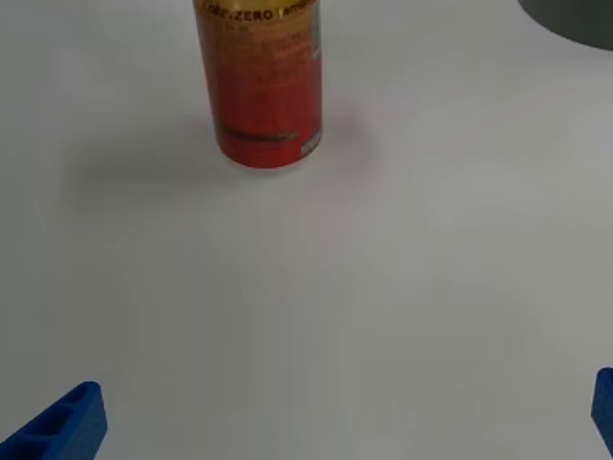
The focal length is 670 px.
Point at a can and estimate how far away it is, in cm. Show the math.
Location: (257, 16)
Endpoints: (201, 53), (320, 49)
Span in the image = sqrt((320 - 201)^2 + (53 - 49)^2) = 119 px
Real span: about 6.3 cm
Distance from the camera = focal length * real span / span in the image = 670 * 6.3 / 119 = 35.5 cm
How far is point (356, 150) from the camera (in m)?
0.42
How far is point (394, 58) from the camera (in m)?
0.49
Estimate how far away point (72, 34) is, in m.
0.50
